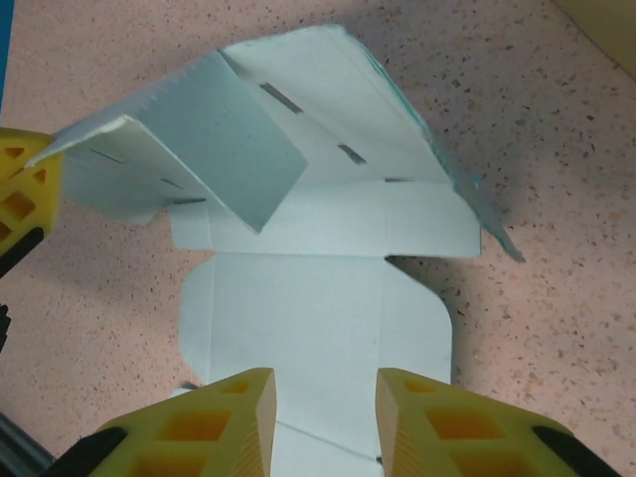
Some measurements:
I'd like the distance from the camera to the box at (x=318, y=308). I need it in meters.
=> About 0.231 meters.
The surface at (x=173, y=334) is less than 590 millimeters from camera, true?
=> yes
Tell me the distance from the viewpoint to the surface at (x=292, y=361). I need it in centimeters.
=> 24.2 centimeters from the camera.
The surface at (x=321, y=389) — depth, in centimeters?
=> Close to 23.0 centimeters.
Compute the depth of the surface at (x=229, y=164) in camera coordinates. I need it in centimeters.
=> Roughly 12.6 centimeters from the viewpoint.
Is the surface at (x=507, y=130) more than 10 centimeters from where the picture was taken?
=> yes
